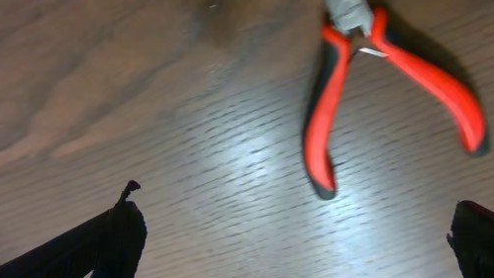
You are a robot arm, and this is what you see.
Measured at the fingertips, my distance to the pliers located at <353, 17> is 7.7 cm.
